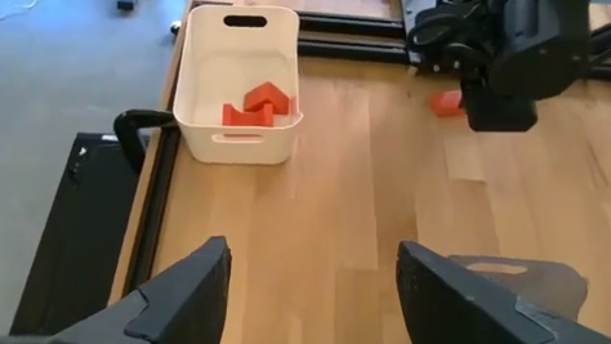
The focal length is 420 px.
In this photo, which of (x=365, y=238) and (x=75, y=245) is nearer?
(x=365, y=238)

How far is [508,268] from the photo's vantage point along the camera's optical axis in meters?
0.41

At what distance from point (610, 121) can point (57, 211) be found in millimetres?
944

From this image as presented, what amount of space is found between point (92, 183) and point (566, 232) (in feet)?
2.65

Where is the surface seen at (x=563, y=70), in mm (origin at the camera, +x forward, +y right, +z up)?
(342, 202, 80)

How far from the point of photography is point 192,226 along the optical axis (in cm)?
46.8

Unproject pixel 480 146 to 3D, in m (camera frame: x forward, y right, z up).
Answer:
(0.570, 0.230, 0.034)

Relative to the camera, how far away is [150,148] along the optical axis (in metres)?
0.50

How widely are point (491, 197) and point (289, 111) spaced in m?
0.27

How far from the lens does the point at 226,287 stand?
9.6 centimetres

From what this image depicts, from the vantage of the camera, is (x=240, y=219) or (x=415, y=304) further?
(x=240, y=219)

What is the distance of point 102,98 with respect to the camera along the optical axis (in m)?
1.59

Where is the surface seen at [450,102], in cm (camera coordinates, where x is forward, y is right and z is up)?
(58.9, 19.7, 9.5)

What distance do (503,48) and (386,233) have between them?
0.748ft

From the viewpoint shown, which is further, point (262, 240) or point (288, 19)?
point (288, 19)

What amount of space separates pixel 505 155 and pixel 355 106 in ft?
0.68

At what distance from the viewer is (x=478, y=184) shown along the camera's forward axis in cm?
53.5

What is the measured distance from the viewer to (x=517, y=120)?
16.86 inches

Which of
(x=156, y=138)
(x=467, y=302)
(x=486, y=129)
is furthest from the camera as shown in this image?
(x=156, y=138)

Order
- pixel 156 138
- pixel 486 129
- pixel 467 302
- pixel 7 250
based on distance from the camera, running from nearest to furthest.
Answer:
pixel 467 302
pixel 486 129
pixel 156 138
pixel 7 250

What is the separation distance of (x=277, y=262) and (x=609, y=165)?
458 mm

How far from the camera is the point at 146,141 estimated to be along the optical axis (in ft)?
1.70

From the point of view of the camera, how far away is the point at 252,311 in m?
0.42
